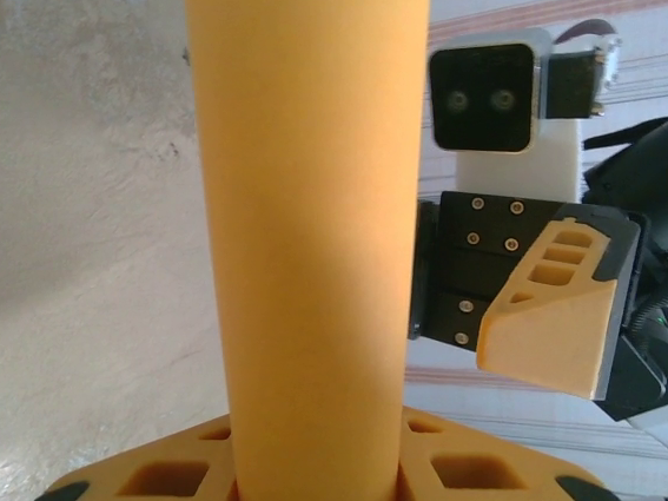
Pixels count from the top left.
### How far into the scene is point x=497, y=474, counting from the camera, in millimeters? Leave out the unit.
69

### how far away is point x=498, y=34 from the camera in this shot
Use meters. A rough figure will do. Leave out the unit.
0.18

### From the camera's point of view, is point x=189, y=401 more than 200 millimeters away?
yes

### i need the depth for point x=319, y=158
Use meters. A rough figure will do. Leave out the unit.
0.04

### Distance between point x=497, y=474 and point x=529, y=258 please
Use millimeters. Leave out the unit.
85

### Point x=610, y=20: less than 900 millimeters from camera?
yes

